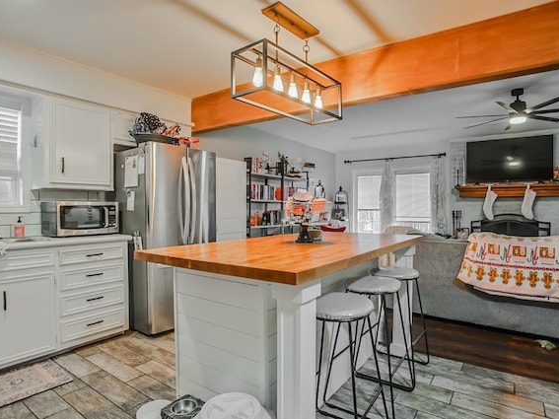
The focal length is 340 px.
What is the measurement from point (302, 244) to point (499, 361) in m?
1.84

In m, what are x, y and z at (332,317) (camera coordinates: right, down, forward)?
(0.25, 0.52, 1.62)

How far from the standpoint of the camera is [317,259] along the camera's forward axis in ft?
4.90

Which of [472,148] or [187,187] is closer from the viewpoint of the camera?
[187,187]

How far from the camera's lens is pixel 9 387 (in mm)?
2346

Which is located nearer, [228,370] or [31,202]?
[228,370]

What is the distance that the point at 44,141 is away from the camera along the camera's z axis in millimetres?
3050

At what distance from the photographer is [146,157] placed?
126 inches

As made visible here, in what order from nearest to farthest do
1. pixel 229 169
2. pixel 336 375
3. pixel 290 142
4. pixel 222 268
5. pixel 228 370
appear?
pixel 222 268 → pixel 228 370 → pixel 336 375 → pixel 229 169 → pixel 290 142

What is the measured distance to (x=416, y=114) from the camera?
485 centimetres

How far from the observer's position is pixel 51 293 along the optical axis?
2.82 metres

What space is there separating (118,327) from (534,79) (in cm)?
485

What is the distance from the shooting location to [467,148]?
662 centimetres

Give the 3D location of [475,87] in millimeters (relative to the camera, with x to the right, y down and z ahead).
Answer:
(2173, -1352, 3713)

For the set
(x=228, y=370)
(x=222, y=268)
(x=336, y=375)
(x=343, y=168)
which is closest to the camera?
(x=222, y=268)

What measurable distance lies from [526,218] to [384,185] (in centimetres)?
272

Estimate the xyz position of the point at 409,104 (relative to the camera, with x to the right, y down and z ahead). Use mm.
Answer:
(1662, -1343, 4312)

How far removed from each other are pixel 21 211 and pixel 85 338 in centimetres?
126

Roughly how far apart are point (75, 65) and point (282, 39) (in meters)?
1.97

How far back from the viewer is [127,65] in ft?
10.8

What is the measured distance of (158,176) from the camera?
10.5 ft

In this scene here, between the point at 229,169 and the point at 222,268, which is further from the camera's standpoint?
the point at 229,169

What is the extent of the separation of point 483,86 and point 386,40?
1.70 metres
